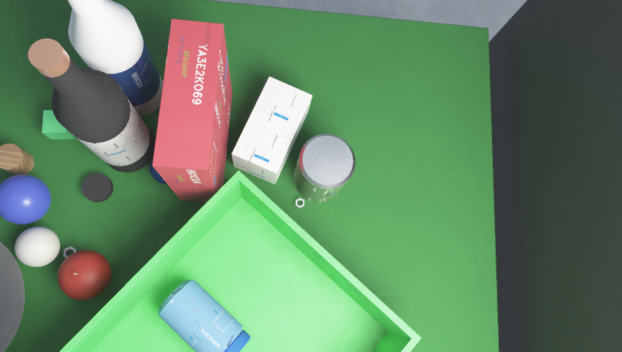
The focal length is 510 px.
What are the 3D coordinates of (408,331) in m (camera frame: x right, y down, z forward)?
(0.116, 0.185, 0.613)

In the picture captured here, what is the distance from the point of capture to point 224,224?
0.74 metres

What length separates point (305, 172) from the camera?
65.5 centimetres

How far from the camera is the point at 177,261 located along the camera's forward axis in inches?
27.65

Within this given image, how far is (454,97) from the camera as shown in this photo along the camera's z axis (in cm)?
82.0

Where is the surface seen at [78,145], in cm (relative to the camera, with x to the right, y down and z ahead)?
(-33.8, -4.4, 74.3)

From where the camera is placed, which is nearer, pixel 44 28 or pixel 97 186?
pixel 97 186

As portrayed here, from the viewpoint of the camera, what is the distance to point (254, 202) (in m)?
0.69

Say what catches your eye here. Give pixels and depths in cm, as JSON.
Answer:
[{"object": "ball", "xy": [37, 246], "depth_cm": 65.8}, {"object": "cap", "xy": [97, 187], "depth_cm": 72.0}, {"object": "can", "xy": [323, 167], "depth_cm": 65.8}, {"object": "box", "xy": [194, 111], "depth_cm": 55.5}]

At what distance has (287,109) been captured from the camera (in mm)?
709

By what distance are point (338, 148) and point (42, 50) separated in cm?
35.4

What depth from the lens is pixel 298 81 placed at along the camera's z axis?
0.80 meters

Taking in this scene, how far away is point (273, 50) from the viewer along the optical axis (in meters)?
0.81

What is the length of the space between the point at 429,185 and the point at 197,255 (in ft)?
1.18

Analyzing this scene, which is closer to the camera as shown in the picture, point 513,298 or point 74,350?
point 74,350

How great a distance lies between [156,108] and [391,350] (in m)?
0.48

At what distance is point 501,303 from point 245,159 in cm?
46.1

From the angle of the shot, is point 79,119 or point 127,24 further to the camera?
point 127,24
